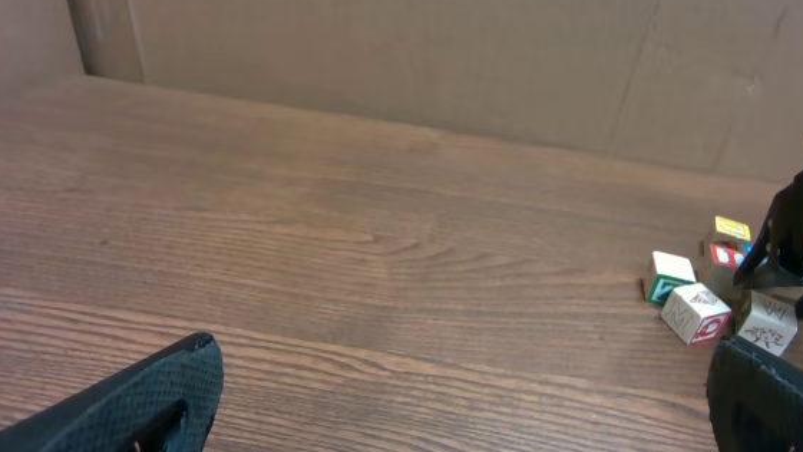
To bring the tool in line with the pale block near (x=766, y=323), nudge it right.
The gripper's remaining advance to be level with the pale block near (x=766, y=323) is 186 millimeters.
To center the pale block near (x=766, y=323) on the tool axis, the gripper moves 222 millimeters to the right and 156 millimeters down.
